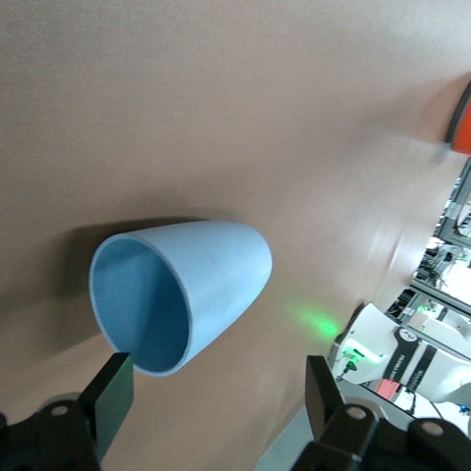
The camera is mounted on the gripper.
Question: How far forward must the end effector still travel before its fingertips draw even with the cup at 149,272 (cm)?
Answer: Approx. 6.7 centimetres

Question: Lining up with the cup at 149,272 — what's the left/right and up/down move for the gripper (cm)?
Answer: Left 4.6 centimetres, up 3.7 centimetres

